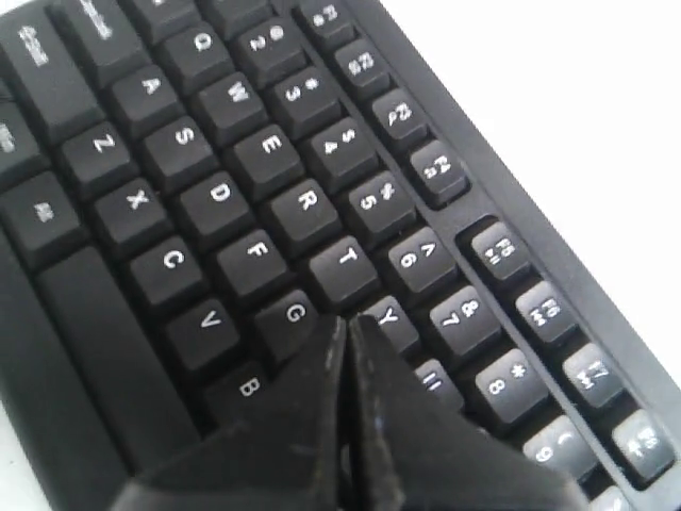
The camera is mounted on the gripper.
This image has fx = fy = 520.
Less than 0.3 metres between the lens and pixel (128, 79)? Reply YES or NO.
YES

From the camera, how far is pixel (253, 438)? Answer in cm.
6.6 centimetres

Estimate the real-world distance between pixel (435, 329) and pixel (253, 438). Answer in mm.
76 millimetres

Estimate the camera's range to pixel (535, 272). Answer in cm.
14.2 centimetres

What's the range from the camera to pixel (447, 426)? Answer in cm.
7.1 centimetres

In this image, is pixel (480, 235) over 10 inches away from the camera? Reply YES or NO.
NO

